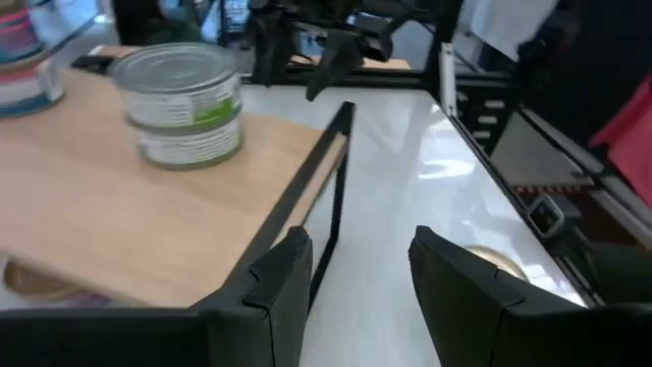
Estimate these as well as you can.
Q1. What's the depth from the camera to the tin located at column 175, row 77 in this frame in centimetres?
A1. 22.4 cm

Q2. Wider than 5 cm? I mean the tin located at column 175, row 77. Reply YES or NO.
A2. YES

